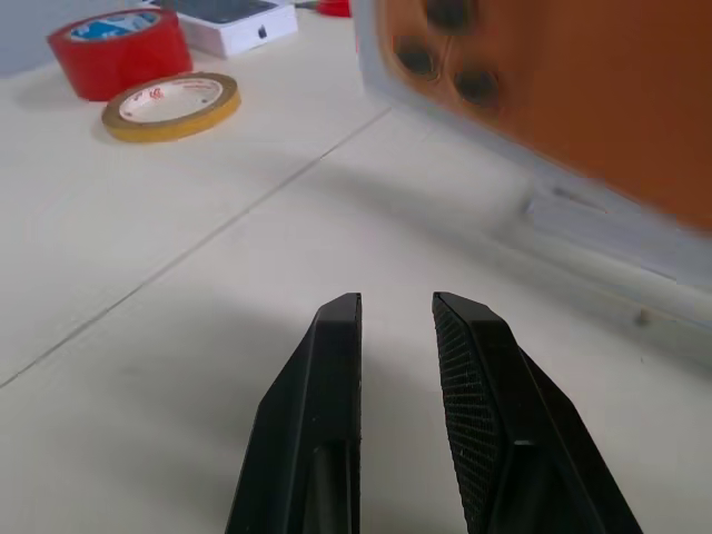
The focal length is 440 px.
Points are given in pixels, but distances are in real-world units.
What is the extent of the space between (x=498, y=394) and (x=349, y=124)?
10.68 inches

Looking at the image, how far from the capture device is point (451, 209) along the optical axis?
22.6cm

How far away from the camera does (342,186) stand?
0.25 metres

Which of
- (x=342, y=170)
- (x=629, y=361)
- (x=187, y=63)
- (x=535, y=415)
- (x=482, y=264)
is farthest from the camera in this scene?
(x=187, y=63)

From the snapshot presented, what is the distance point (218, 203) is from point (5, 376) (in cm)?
12.9

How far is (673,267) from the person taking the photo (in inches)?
7.25

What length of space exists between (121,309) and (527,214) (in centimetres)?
20.0

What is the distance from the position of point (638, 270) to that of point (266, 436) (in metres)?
0.18

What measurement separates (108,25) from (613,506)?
0.53m

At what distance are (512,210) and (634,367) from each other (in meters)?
0.10

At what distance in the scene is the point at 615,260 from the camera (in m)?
0.19

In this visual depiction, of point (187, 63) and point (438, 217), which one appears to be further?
point (187, 63)

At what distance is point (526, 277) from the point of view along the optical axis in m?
0.19

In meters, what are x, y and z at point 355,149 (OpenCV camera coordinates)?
(-0.001, -0.077, 0.280)

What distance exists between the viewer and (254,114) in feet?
1.11

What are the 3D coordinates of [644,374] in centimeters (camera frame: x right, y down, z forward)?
(10.1, 3.7, 15.2)

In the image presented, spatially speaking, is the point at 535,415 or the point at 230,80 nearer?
the point at 535,415

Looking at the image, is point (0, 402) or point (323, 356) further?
point (0, 402)

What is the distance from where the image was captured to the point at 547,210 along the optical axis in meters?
0.22

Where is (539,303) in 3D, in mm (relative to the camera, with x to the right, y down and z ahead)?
(75, 14, 179)

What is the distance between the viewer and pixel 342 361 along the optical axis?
70 mm

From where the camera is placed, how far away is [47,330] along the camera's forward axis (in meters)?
0.20

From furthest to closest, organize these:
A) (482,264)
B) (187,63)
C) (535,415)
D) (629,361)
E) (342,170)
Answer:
(187,63) → (342,170) → (482,264) → (629,361) → (535,415)
